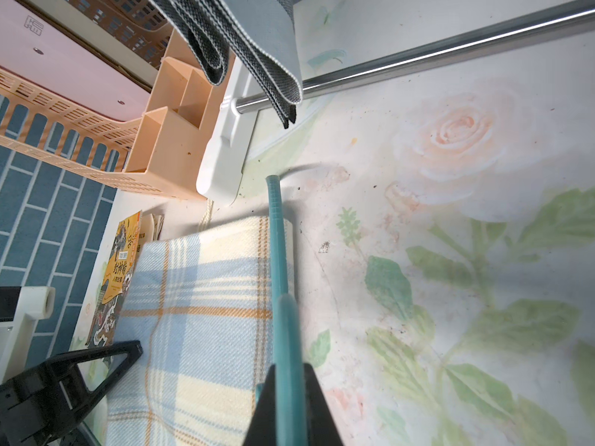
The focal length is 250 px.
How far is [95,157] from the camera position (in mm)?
505

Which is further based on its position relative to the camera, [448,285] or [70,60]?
[70,60]

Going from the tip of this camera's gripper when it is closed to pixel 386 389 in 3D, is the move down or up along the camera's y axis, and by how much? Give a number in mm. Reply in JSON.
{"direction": "down", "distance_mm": 60}

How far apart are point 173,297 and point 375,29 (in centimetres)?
36.7

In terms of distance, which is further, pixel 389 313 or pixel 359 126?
pixel 359 126

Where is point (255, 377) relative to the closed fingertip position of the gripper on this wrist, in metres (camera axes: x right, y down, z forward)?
(-0.031, 0.066, 0.109)

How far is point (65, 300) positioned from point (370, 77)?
2.438 feet

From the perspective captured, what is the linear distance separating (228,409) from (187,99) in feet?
1.151

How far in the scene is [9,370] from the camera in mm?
194

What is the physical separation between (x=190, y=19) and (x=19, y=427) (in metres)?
0.315

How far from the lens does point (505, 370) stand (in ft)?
0.510

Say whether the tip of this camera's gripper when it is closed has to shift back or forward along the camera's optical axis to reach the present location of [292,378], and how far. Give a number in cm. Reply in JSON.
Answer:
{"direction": "back", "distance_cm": 2.2}

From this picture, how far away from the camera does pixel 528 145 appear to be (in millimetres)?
184

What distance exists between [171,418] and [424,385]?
0.788ft

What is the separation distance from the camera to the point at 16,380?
0.636 feet

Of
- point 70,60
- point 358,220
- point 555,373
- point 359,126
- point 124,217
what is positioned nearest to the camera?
point 555,373

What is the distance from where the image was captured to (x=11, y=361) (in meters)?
0.195

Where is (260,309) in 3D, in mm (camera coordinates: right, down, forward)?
(-33, 72, 219)

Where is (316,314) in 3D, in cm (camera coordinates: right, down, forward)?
(1.7, 7.8, 22.6)

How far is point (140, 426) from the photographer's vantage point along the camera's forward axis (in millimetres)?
256

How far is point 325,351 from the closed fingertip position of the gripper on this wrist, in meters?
0.132

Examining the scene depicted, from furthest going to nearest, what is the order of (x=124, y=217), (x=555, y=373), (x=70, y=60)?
1. (x=124, y=217)
2. (x=70, y=60)
3. (x=555, y=373)

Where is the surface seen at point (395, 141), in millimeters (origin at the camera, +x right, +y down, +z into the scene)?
(89, -69, 237)

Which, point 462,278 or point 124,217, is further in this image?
point 124,217

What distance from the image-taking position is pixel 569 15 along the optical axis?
0.166 m

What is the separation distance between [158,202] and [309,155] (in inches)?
12.34

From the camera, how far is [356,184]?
0.244 m
